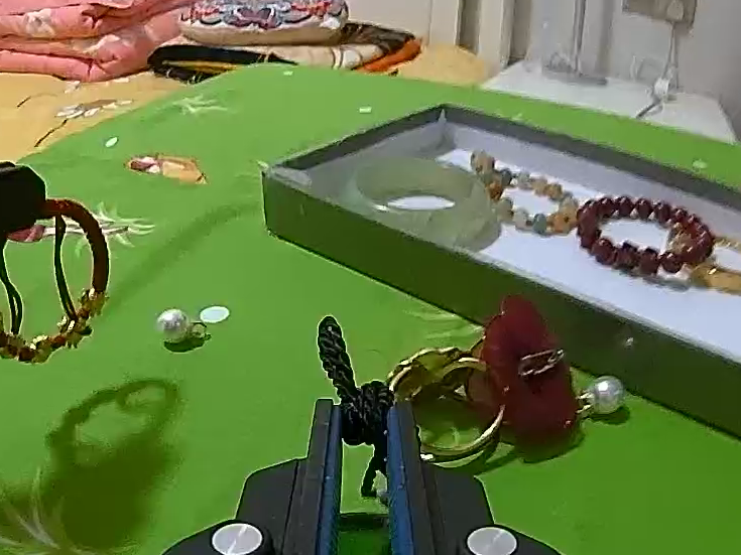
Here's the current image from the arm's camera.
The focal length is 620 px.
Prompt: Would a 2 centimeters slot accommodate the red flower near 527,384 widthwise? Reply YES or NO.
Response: NO

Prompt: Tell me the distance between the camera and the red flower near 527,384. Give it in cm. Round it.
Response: 19 centimeters

